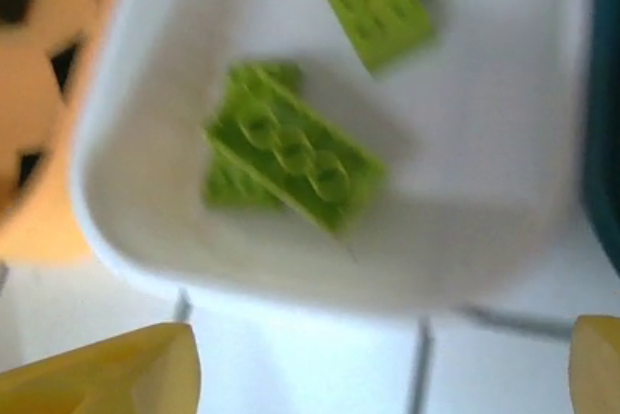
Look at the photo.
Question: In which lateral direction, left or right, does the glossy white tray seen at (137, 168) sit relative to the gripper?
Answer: left

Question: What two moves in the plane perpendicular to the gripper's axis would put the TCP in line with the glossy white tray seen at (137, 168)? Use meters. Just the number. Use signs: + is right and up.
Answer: [-0.088, -0.041]

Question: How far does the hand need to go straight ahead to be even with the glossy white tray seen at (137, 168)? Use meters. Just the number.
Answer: 0.126

